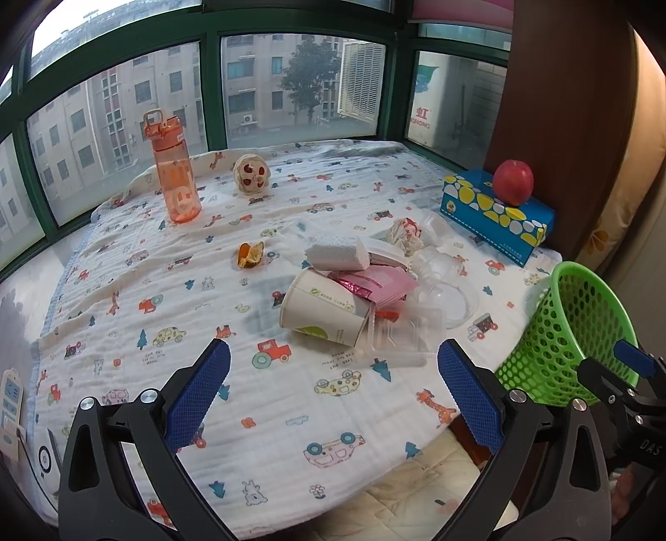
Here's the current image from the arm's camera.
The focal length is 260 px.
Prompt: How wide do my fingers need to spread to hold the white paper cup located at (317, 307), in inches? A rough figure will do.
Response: 3 in.

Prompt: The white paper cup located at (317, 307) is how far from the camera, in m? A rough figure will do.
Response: 0.26 m.

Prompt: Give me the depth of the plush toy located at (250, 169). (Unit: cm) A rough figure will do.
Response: 49 cm.

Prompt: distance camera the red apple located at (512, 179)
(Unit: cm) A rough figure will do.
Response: 35 cm.

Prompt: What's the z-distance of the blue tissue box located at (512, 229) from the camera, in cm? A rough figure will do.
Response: 37 cm.

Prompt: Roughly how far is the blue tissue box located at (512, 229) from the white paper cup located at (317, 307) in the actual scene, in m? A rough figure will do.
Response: 0.36 m.

